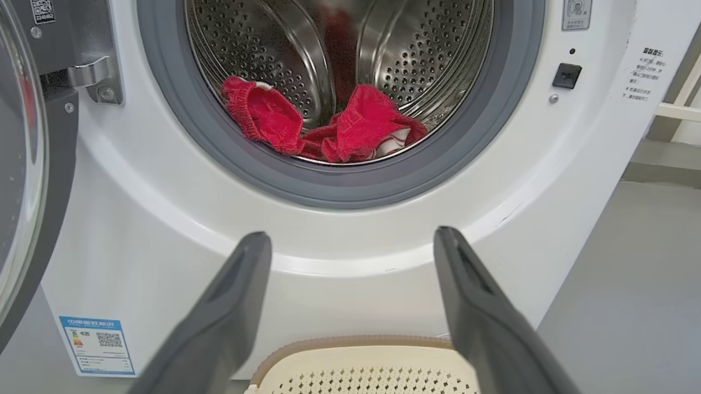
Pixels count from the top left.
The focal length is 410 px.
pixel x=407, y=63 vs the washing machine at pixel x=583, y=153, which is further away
The more distant is pixel x=407, y=63.
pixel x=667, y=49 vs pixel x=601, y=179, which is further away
The more distant is pixel x=601, y=179.
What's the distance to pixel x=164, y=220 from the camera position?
The camera is 379 mm from pixel x=164, y=220.
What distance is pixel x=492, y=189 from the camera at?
That's 407 mm.
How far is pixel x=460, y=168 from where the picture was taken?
About 392 mm.
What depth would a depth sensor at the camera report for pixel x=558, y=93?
Looks like 355 mm.
